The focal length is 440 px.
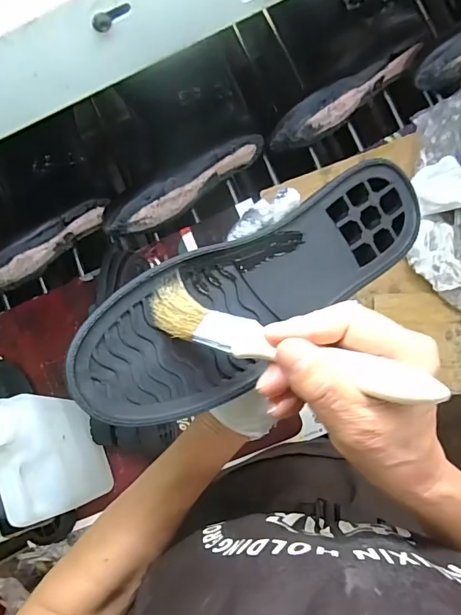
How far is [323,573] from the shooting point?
19.3 cm

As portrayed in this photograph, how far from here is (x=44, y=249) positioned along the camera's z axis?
655 mm

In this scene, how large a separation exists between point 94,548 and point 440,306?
0.480 metres

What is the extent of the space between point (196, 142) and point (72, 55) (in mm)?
333

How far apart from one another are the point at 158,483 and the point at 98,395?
120 mm

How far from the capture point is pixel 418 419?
0.705 feet

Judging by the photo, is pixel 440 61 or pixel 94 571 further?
pixel 440 61

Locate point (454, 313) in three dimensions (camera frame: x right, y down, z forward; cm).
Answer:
(27.5, 1.3, 56.4)

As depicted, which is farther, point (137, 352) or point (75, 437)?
point (75, 437)

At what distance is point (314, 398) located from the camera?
8.00 inches

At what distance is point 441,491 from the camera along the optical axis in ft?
0.760

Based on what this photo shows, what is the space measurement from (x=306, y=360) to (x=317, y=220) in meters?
0.125

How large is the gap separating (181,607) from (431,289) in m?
0.485

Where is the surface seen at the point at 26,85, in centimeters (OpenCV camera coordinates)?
(-16.1, -16.8, 37.8)

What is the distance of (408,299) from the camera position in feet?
1.875

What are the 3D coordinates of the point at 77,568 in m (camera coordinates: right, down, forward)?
(-0.111, 0.190, 0.292)

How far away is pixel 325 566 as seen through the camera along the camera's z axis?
19.9 centimetres

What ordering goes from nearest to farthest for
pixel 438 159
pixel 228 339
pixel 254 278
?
1. pixel 228 339
2. pixel 254 278
3. pixel 438 159

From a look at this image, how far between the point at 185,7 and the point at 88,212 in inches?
13.24

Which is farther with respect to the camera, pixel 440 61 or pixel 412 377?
pixel 440 61

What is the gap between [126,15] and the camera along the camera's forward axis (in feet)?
1.183

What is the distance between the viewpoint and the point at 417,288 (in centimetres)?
58.9

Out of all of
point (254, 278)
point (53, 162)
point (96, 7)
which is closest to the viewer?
point (254, 278)
